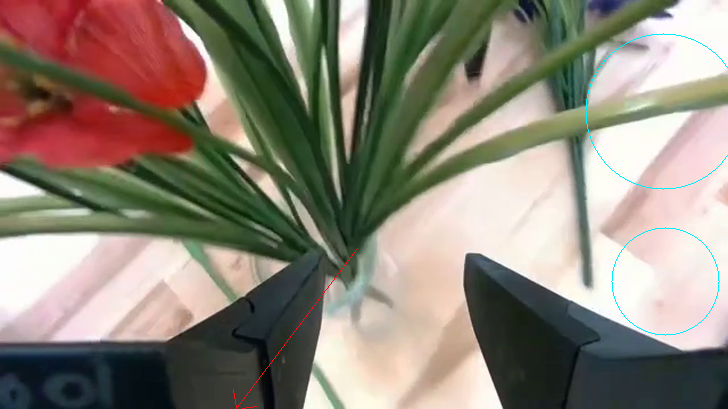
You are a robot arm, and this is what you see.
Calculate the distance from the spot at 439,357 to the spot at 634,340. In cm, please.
20.0 cm
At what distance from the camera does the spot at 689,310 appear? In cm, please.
23.5 cm
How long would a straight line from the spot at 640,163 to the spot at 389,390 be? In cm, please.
24.4 cm
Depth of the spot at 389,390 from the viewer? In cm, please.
24.2 cm
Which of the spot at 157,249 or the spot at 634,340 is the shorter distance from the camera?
the spot at 634,340
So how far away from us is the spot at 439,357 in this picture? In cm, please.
24.5 cm
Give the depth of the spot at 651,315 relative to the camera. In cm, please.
23.7 cm
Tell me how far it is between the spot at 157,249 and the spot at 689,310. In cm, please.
38.4 cm
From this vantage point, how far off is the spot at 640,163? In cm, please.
26.9 cm
